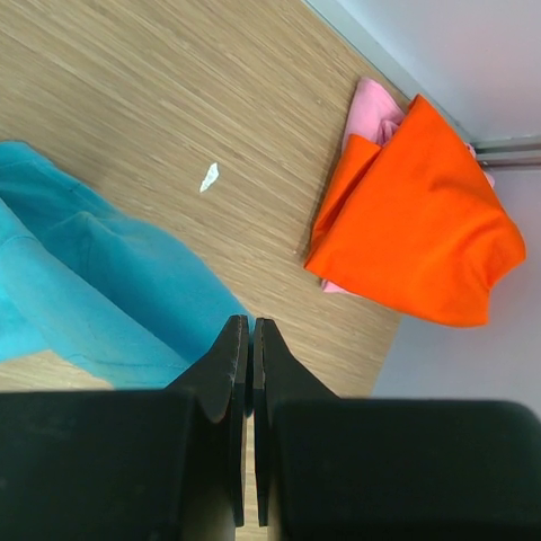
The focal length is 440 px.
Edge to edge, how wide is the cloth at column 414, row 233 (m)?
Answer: about 0.215 metres
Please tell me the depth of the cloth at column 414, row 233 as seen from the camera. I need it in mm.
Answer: about 436 millimetres
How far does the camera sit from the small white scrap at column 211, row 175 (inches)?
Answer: about 15.5 inches
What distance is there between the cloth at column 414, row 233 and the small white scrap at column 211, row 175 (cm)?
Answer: about 20.6 centimetres
